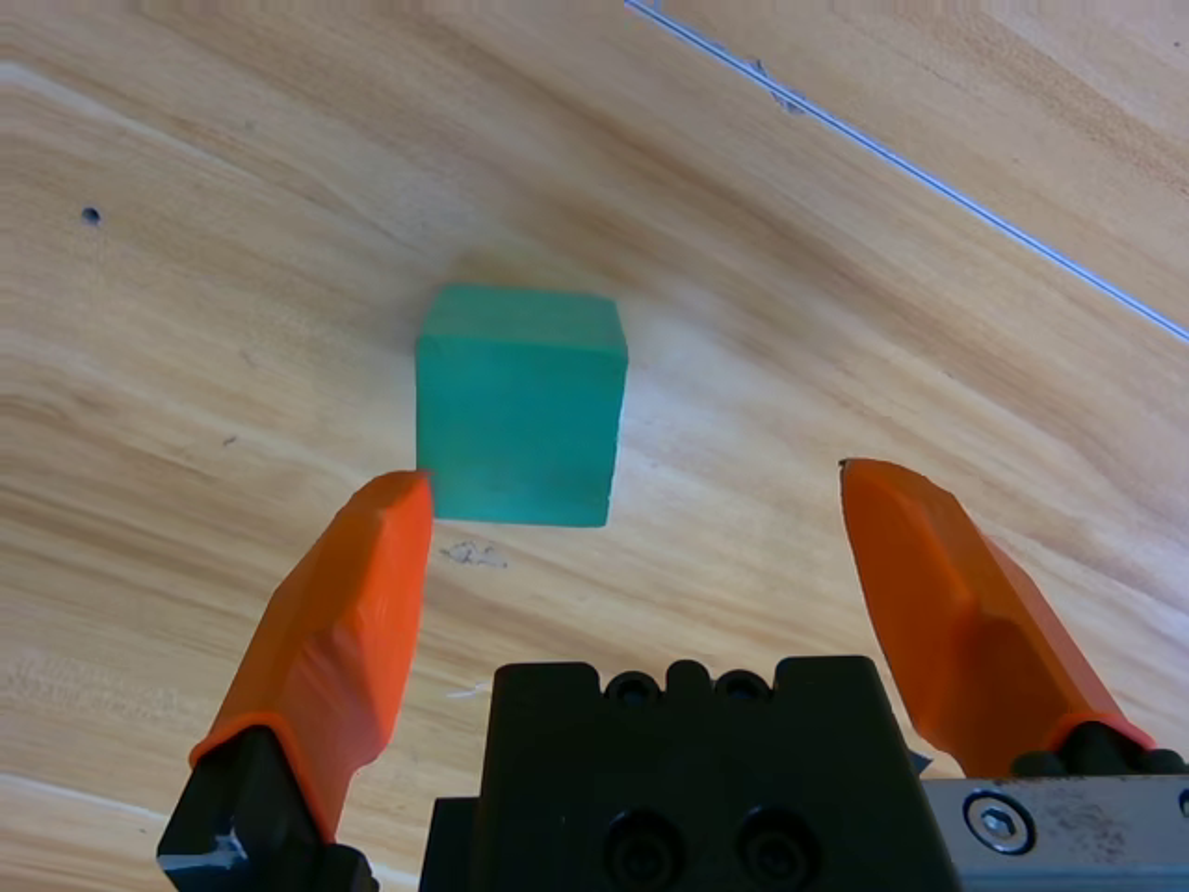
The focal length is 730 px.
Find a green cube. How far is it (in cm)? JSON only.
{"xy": [519, 404], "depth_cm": 14.6}
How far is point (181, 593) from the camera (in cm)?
20.8
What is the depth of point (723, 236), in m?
0.169
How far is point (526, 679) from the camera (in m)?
0.080
